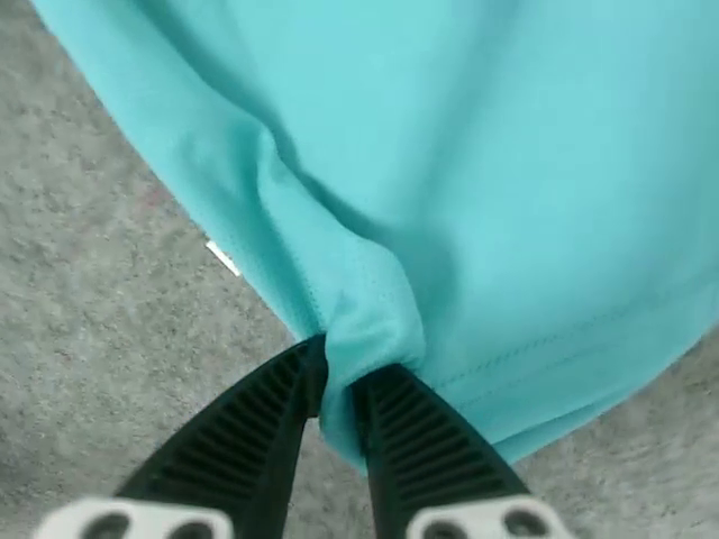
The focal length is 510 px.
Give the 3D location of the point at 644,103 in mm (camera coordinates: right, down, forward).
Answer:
(70, -42, 129)

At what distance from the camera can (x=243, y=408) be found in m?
0.10

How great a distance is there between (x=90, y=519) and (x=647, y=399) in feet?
0.60

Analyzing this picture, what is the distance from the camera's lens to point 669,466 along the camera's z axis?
0.20m

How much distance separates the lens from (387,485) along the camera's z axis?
85mm

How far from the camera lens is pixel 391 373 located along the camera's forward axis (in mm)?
117

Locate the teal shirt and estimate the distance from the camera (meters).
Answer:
[504,170], 0.137 meters

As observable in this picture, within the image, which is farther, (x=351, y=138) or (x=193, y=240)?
(x=193, y=240)

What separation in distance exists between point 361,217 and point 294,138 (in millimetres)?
28

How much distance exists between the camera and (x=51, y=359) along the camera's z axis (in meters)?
0.20

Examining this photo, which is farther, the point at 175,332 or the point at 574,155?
the point at 175,332

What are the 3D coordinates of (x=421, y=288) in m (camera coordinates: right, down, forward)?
(0.015, 0.005, 0.147)

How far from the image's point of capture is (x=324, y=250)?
0.14 m

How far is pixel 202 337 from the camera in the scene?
188 mm

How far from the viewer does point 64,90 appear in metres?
0.15

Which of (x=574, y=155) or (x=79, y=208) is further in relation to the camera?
(x=79, y=208)

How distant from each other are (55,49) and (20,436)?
0.16 meters

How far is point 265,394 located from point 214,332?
0.09 metres
